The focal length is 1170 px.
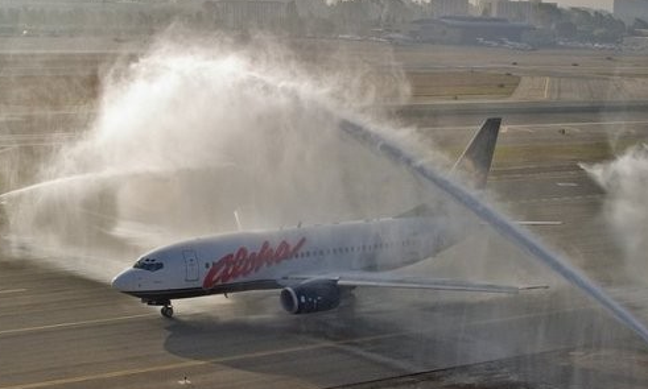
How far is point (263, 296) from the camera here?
65.1 meters

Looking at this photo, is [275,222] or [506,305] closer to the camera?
[506,305]

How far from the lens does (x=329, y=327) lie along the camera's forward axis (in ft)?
194

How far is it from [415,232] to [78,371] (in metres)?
22.4

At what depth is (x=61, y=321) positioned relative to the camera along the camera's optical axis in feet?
196

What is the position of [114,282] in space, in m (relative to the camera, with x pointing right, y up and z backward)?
(-10.60, -4.47, -59.17)

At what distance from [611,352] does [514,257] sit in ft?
62.1

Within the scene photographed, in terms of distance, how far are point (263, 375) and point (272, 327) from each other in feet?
26.0

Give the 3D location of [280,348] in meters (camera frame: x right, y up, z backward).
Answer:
(-2.05, -7.27, -55.17)

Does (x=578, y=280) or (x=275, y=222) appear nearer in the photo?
(x=578, y=280)

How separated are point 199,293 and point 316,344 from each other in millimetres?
7535

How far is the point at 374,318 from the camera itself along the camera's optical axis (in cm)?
6134

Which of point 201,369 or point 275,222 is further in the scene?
point 275,222

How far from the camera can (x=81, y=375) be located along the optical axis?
166 ft

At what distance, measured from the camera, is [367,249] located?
2551 inches

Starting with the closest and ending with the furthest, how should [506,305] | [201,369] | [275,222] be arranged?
[201,369] < [506,305] < [275,222]

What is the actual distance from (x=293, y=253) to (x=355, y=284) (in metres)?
4.01

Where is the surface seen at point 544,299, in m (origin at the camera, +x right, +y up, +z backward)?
(12.51, -5.99, -66.66)

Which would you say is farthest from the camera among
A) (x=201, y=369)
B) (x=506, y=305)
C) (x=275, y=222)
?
(x=275, y=222)

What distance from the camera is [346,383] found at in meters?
50.2

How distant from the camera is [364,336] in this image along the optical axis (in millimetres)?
57702

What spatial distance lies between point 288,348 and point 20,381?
41.3 ft

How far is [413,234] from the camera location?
6590cm
